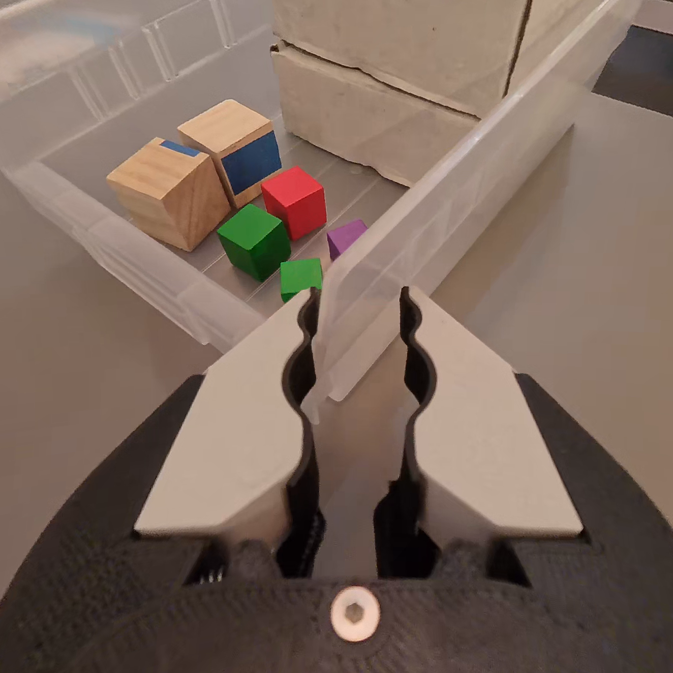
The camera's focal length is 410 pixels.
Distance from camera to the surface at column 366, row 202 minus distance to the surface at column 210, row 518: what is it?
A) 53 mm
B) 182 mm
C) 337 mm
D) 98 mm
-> B
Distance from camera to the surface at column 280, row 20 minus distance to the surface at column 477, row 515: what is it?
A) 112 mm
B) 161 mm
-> B
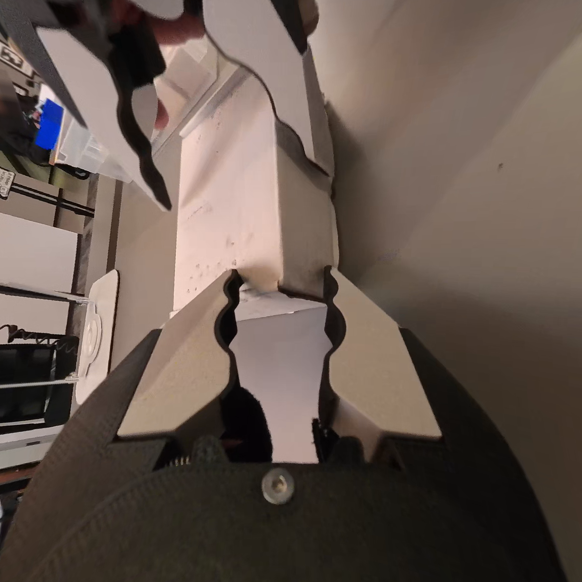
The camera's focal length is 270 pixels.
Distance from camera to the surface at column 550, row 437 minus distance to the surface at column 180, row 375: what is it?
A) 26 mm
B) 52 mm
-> A
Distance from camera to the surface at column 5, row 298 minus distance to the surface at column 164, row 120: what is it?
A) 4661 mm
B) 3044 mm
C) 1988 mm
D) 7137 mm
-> B
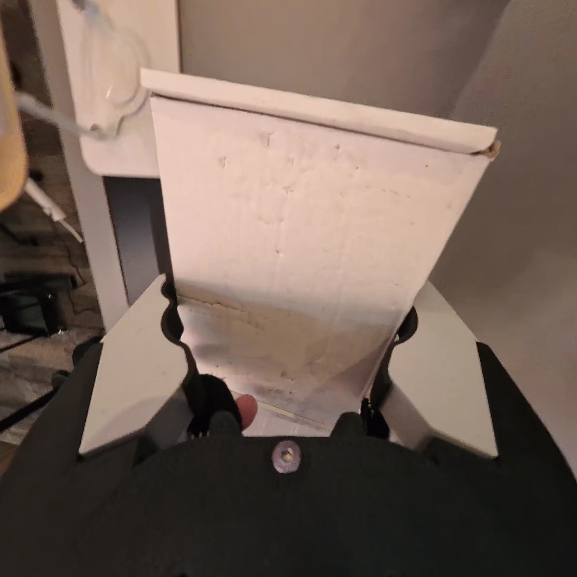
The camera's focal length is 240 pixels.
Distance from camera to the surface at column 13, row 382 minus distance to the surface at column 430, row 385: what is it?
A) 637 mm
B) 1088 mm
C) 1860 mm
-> C
